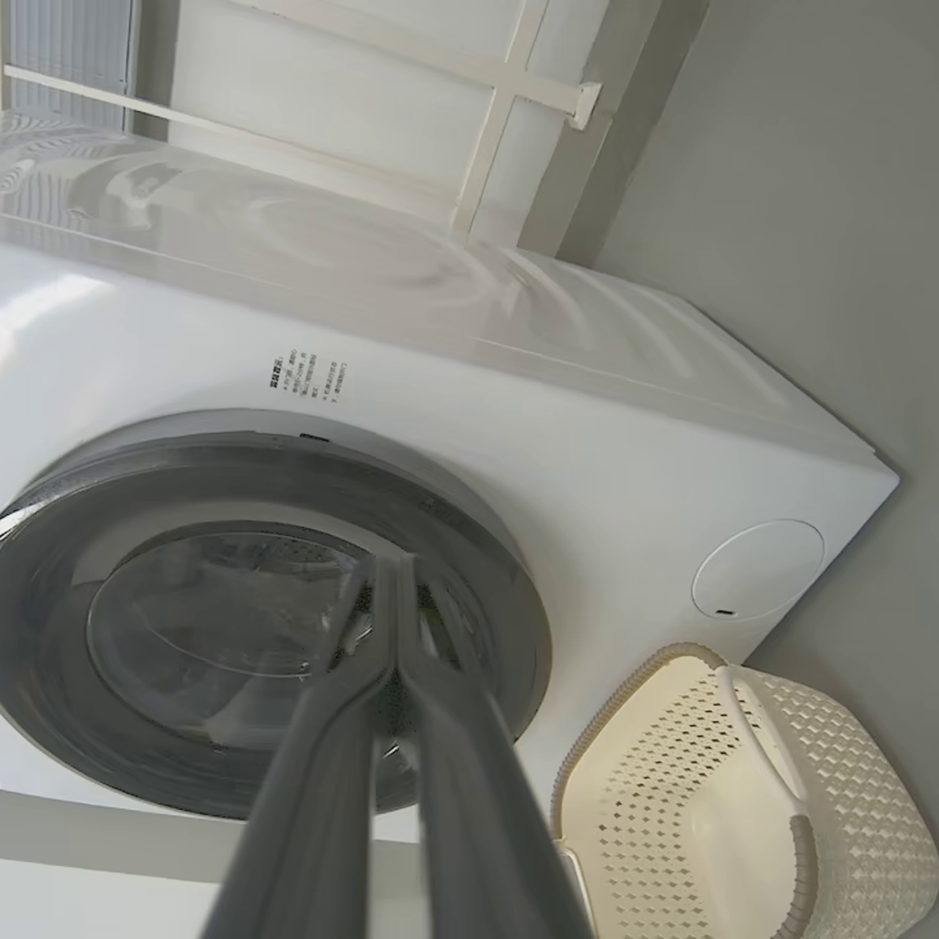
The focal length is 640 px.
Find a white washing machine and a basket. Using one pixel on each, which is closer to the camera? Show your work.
White washing machine: pixel (170, 382), depth ~ 40.1 cm
Basket: pixel (737, 826), depth ~ 55.5 cm
Compare the depths: 40.1 < 55.5
Answer: white washing machine
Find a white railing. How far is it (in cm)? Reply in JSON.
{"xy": [407, 47], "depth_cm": 94.6}
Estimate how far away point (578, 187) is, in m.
1.005
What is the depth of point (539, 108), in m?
1.038
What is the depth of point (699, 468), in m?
0.442
